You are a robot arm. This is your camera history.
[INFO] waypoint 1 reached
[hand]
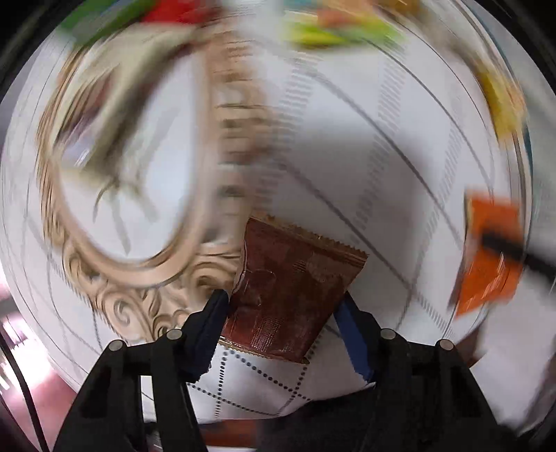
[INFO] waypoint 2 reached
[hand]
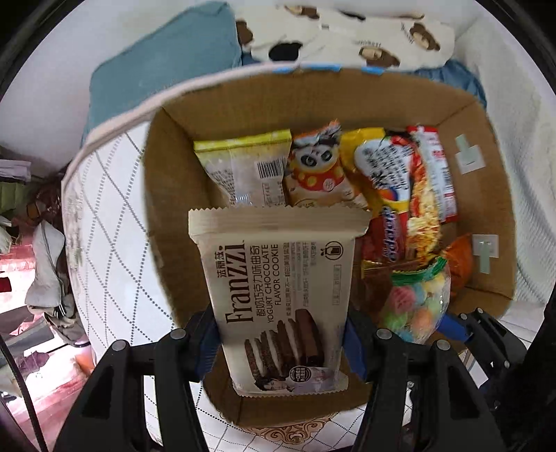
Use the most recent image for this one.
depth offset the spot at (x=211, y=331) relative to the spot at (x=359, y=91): -55 millimeters
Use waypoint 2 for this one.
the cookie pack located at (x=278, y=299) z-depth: 102 millimeters
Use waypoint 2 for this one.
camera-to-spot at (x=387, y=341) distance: 74 millimeters
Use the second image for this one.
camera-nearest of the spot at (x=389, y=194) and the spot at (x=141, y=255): The spot at (x=389, y=194)
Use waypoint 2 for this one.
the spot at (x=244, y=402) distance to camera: 142 millimeters
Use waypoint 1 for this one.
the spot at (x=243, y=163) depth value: 99 millimeters
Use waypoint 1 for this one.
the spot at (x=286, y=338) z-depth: 118 millimeters
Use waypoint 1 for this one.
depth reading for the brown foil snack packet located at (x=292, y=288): 110 millimeters
